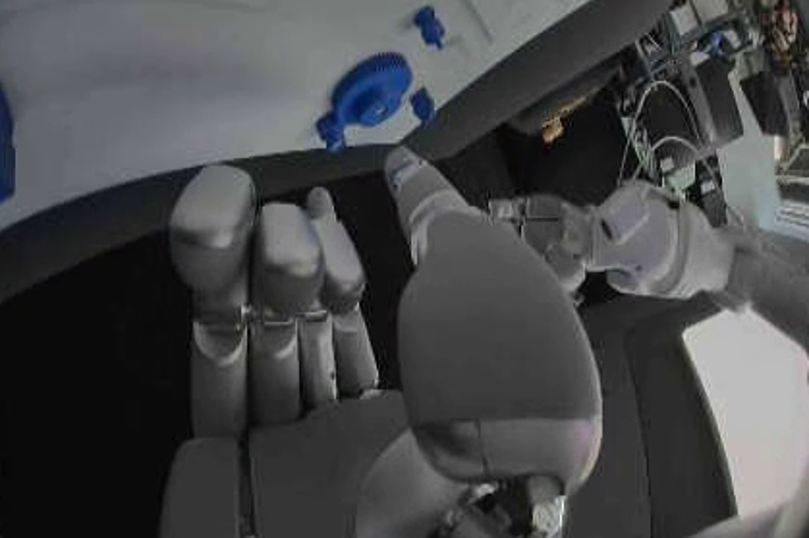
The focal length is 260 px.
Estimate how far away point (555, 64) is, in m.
0.323
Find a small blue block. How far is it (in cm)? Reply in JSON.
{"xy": [421, 105], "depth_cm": 22.3}
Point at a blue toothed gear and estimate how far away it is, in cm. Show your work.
Location: (373, 91)
Opposite edges: (317, 129), (408, 68)
Apparent size = √((408 − 317)² + (129 − 68)²) = 110 px
True size ≈ 7.6 cm
Depth = focal length × true size ÷ apparent size = 260 × 7.6 ÷ 110 = 18.0 cm
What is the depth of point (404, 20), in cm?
12.7
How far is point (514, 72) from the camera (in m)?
0.300
